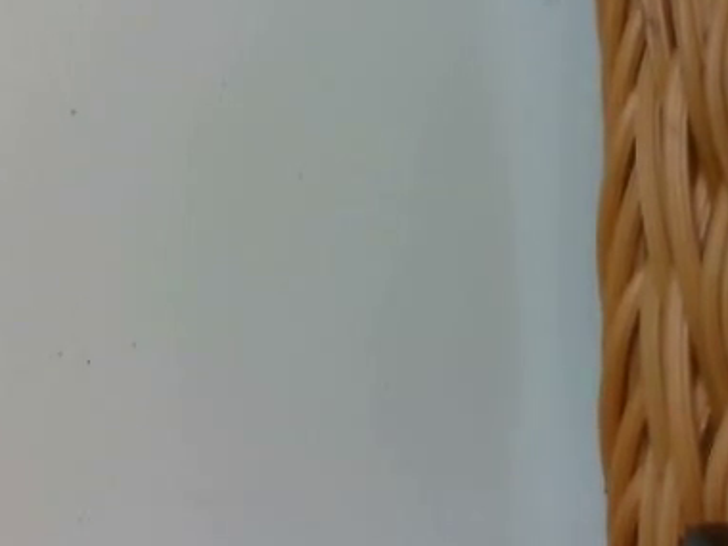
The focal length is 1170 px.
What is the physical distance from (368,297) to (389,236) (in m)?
0.02

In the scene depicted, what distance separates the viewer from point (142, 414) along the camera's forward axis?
0.913 feet

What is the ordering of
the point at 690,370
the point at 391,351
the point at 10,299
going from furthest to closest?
the point at 391,351 → the point at 10,299 → the point at 690,370

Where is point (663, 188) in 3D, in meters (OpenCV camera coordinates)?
(0.035, -0.010, 0.135)

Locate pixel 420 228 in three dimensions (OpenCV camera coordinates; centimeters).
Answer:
(1.6, -1.2, 32.2)

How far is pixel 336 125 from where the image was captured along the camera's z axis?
0.31 m

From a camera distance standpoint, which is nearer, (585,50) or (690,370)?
(690,370)

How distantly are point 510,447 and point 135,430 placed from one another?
0.356 feet

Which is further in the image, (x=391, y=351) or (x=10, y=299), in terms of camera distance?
(x=391, y=351)

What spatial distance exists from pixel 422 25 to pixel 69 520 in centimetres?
16.3

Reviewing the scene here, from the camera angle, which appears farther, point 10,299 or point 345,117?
point 345,117

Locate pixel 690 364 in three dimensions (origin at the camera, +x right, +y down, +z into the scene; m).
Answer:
(0.036, 0.010, 0.131)

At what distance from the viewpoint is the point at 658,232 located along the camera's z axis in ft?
0.45

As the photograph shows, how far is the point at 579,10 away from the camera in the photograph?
1.183 feet

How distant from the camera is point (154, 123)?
0.946 feet

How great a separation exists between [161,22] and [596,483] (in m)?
0.18

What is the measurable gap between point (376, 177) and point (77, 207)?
8.2 cm

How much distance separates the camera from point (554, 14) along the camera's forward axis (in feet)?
1.16

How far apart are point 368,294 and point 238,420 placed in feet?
0.16

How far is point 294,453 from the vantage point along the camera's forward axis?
296 mm

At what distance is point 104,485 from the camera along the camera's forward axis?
27.2 cm

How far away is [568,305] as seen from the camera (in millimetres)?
345

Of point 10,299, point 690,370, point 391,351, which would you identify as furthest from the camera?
point 391,351
